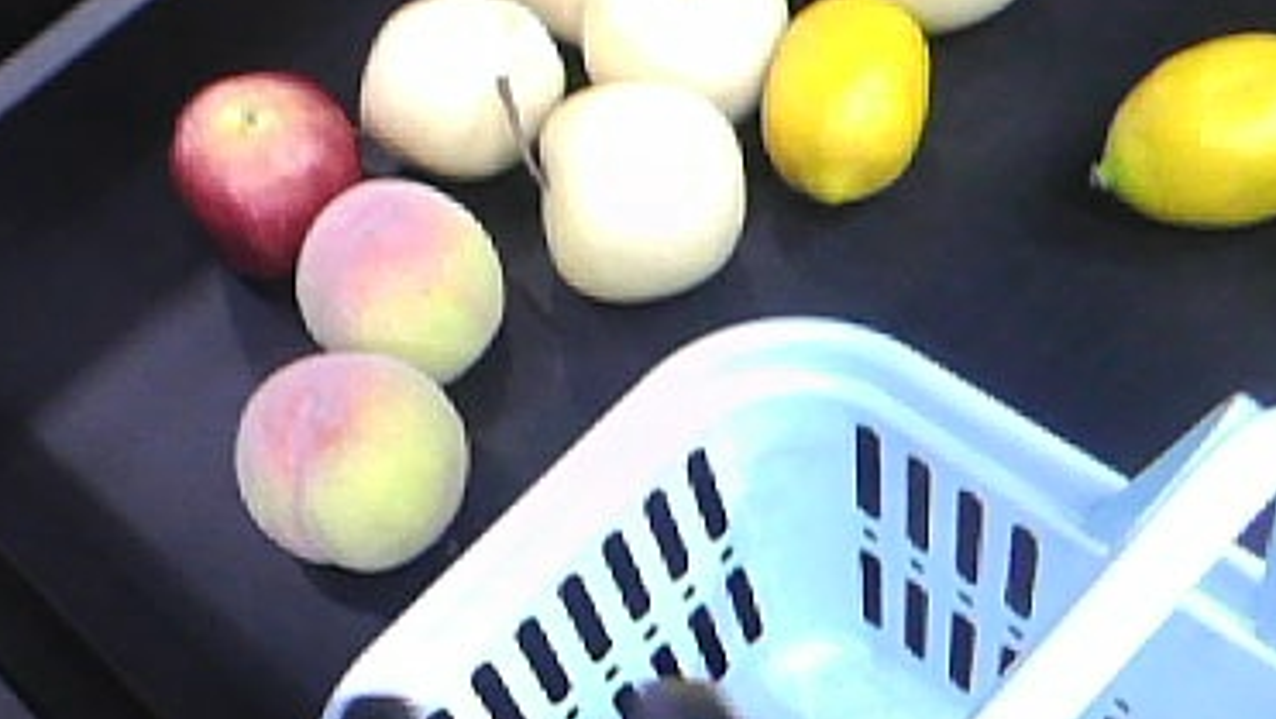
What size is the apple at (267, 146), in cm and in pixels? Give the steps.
Physical span ≈ 7.1 cm
Opposite edges: (206, 232), (312, 84)
Apparent span = √((312 − 206)² + (232 − 84)²) = 182 px
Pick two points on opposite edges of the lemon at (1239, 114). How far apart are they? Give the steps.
Physical span ≈ 6.8 cm
Opposite edges: (1201, 224), (1269, 33)
Apparent span = √((1269 − 1201)² + (224 − 33)²) = 203 px
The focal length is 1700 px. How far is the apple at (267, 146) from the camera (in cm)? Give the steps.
Distance from the camera = focal length × physical span ÷ apparent span = 1700 × 7.1 ÷ 182 = 66.3 cm
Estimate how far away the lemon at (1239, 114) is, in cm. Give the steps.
Distance from the camera = focal length × physical span ÷ apparent span = 1700 × 6.8 ÷ 203 = 56.9 cm
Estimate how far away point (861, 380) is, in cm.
43.9
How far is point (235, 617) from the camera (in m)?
0.610
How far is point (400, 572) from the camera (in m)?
0.606
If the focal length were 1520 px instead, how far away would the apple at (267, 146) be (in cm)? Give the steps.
Distance from the camera = focal length × physical span ÷ apparent span = 1520 × 7.1 ÷ 182 = 59.3 cm
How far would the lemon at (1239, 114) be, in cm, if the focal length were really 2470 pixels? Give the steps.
Distance from the camera = focal length × physical span ÷ apparent span = 2470 × 6.8 ÷ 203 = 82.7 cm
